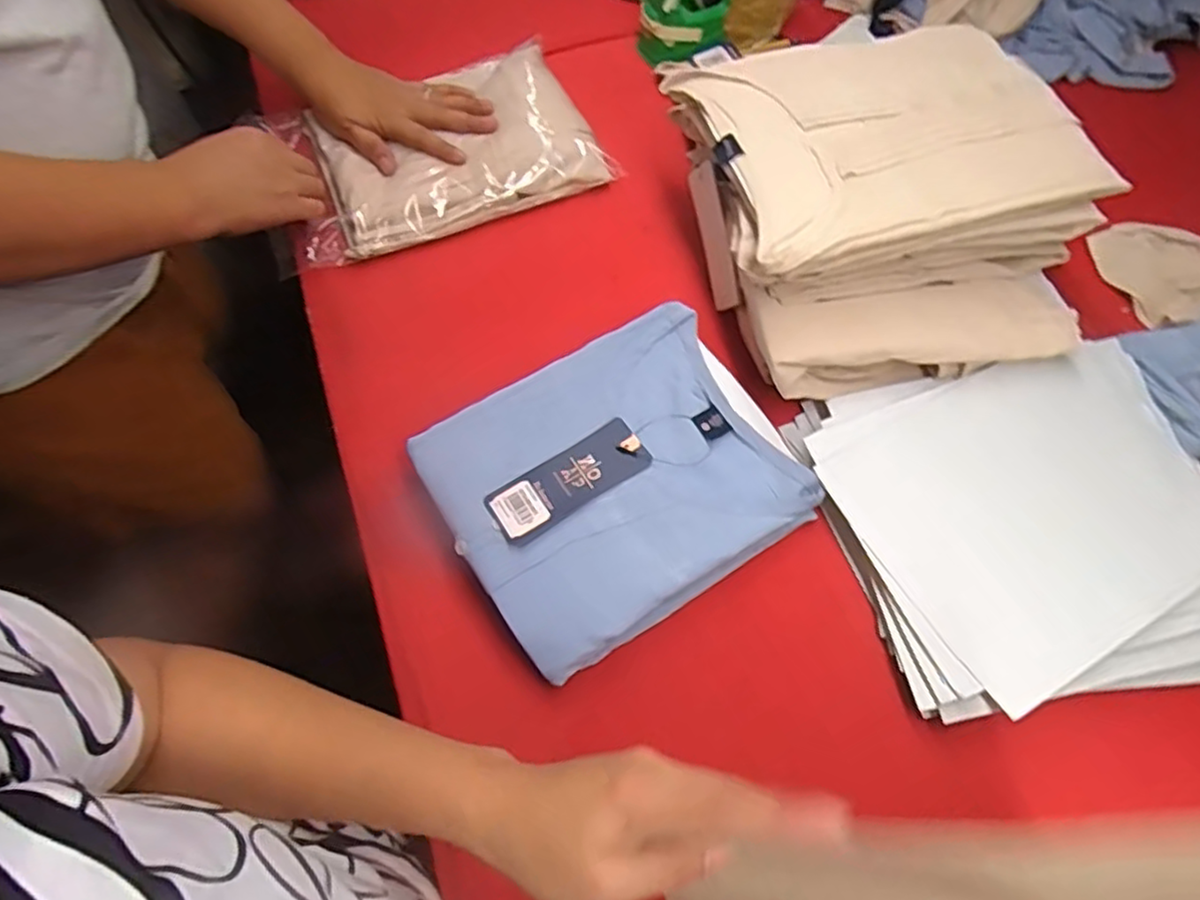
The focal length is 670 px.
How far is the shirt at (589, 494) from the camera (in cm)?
51.2
